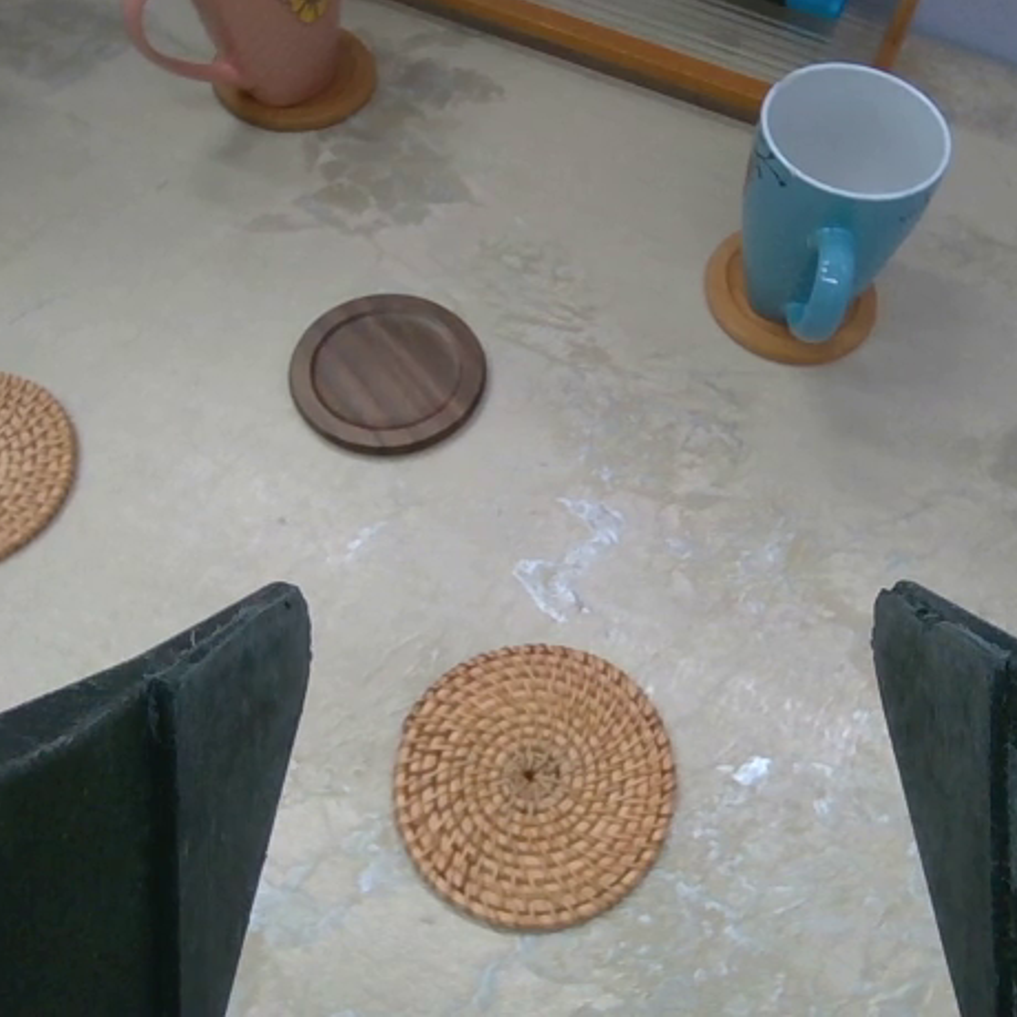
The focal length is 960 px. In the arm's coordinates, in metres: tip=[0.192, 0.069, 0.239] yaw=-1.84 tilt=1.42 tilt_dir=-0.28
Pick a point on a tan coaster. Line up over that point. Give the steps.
Tan coaster: pixel (533, 761)
Going straight down, the gripper lands at: (553, 860)
Offset right in the image ≈ -0.008 m
Offset up in the image ≈ 0.036 m
Image right, in the arm's axes = (cos(yaw), sin(yaw)) = (cos(-1.84), sin(-1.84)) = (-0.266, -0.964)
Image up, in the arm's axes = (-sin(yaw), cos(yaw)) = (0.964, -0.266)
Move = offset right * image right + offset up * image up = -0.008 * (-0.266, -0.964) + 0.036 * (0.964, -0.266) = (0.037, -0.002) m
Target = tip + move = (0.192, 0.069) + (0.037, -0.002) = (0.229, 0.067) m
Distance to move = sqrt(0.037^2 + (-0.002)^2) = 0.037 m
Already lined up (within 0.02 m)? 0.037 >= 0.02, so no
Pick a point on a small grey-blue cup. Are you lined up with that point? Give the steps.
Small grey-blue cup: pixel (854, 144)
Going straight down, the gripper lands at: (553, 860)
Offset right in the image ≈ 0.129 m
Offset up in the image ≈ 0.298 m
Image right, in the arm's axes = (cos(yaw), sin(yaw)) = (cos(-1.84), sin(-1.84)) = (-0.266, -0.964)
Image up, in the arm's axes = (-sin(yaw), cos(yaw)) = (0.964, -0.266)
Move = offset right * image right + offset up * image up = 0.129 * (-0.266, -0.964) + 0.298 * (0.964, -0.266) = (0.253, -0.204) m
Target = tip + move = (0.192, 0.069) + (0.253, -0.204) = (0.445, -0.135) m
Distance to move = sqrt(0.253^2 + (-0.204)^2) = 0.325 m
Lined up (within 0.02 m)? 0.325 >= 0.02, so no
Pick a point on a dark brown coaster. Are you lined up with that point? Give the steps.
Dark brown coaster: pixel (392, 359)
Going straight down, the gripper lands at: (553, 860)
Offset right in the image ≈ -0.080 m
Offset up in the image ≈ 0.221 m
Image right, in the arm's axes = (cos(yaw), sin(yaw)) = (cos(-1.84), sin(-1.84)) = (-0.266, -0.964)
Image up, in the arm's axes = (-sin(yaw), cos(yaw)) = (0.964, -0.266)
Move = offset right * image right + offset up * image up = -0.080 * (-0.266, -0.964) + 0.221 * (0.964, -0.266) = (0.234, 0.018) m
Target = tip + move = (0.192, 0.069) + (0.234, 0.018) = (0.426, 0.087) m
Distance to move = sqrt(0.234^2 + 0.018^2) = 0.235 m
Lined up (within 0.02 m)? 0.235 >= 0.02, so no
